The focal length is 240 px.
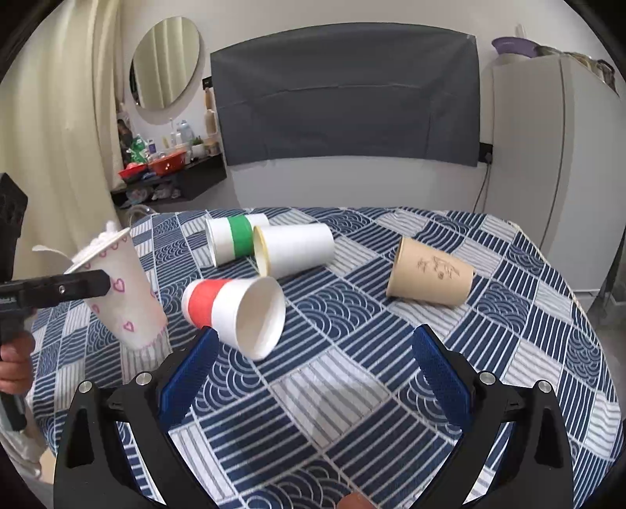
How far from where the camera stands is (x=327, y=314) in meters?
0.251

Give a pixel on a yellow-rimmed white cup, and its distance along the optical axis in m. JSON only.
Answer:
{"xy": [293, 249], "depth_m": 0.274}

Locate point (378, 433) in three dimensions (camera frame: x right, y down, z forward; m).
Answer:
(0.050, 0.130, 0.141)

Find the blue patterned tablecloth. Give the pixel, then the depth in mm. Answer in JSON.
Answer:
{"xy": [352, 391], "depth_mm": 176}

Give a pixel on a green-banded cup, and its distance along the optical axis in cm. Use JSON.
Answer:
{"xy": [232, 239], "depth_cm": 31.5}

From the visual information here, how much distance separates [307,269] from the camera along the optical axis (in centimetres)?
30.3

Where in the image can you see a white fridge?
[555, 165]

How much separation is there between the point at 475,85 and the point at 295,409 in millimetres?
1143

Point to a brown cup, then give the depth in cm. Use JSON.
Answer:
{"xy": [429, 271], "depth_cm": 21.5}

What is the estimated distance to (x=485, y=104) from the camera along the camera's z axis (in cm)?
62.9

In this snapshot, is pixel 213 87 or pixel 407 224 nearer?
pixel 407 224

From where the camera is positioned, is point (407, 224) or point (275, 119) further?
point (275, 119)

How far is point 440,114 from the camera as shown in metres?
0.720

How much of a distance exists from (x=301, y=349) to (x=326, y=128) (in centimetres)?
90.4

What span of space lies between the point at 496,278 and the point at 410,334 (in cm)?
17.1

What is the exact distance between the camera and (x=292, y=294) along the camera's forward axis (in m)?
0.282

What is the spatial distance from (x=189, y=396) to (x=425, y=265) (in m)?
0.219

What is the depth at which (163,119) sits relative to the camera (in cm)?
96.5

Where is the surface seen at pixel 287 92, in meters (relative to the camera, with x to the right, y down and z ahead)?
(-0.100, -0.692, 0.817)

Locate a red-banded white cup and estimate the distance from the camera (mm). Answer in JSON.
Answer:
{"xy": [235, 311], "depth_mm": 175}

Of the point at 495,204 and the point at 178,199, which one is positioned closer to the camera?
the point at 495,204

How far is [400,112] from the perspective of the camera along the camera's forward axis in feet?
2.504

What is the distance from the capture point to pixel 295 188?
106.6 centimetres
